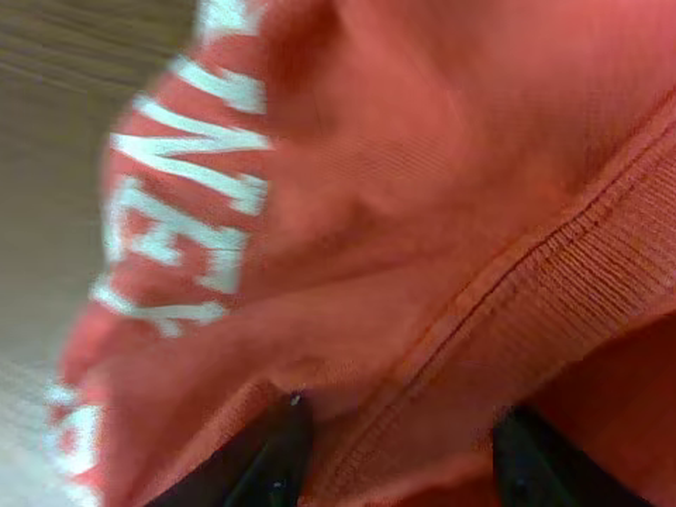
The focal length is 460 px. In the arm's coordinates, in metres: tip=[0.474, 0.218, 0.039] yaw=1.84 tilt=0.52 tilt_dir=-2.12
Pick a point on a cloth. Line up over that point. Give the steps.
Cloth: pixel (473, 204)
Spot straight below the gripper: (403, 413)
Error right in the picture ≈ 0.012 m
Error up in the picture ≈ 0.044 m
Picture right, in the arm's axes = (cos(yaw), sin(yaw)) = (cos(1.84), sin(1.84)) = (-0.266, 0.964)
Picture up, in the arm's axes = (-sin(yaw), cos(yaw)) = (-0.964, -0.266)
Move = error right × picture right + error up × picture up = 0.012 × (-0.266, 0.964) + 0.044 × (-0.964, -0.266) = (-0.046, 0.000) m
New position = tip + move = (0.474, 0.218) + (-0.046, 0.000) = (0.428, 0.218) m
Distance to move = √((-0.046)² + 0.000²) = 0.046 m
Lined up already (within 0.02 m)? 0.046 ≥ 0.02, so no
